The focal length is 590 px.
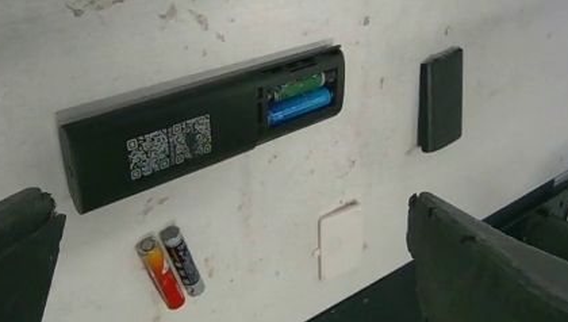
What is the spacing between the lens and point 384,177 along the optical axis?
1.274 ft

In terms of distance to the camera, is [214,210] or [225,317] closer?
[214,210]

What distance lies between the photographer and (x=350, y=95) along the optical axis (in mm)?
336

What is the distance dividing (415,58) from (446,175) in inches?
4.39

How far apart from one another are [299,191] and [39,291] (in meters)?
0.21

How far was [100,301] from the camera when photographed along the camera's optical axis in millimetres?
275

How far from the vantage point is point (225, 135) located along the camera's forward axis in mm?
268

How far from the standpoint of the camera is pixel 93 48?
0.23 meters

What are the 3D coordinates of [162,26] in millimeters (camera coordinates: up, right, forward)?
(57, -51, 242)

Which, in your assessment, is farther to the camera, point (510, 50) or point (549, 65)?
point (549, 65)

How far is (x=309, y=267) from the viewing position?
371 millimetres

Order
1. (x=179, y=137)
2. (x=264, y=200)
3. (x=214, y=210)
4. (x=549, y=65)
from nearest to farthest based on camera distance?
(x=179, y=137) → (x=214, y=210) → (x=264, y=200) → (x=549, y=65)

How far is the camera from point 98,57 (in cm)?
22.8

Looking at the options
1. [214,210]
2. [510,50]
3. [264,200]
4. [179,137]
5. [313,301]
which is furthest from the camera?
[510,50]

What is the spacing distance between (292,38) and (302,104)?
0.03m

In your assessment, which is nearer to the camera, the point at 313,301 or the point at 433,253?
the point at 433,253

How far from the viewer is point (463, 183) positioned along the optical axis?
0.46 metres

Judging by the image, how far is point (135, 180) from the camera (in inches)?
9.59

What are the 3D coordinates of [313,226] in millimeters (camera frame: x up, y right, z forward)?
(-39, 17, 359)

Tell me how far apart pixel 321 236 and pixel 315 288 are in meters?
0.04

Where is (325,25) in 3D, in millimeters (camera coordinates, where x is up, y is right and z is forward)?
(71, 21, 303)

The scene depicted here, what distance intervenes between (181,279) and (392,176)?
0.17 metres
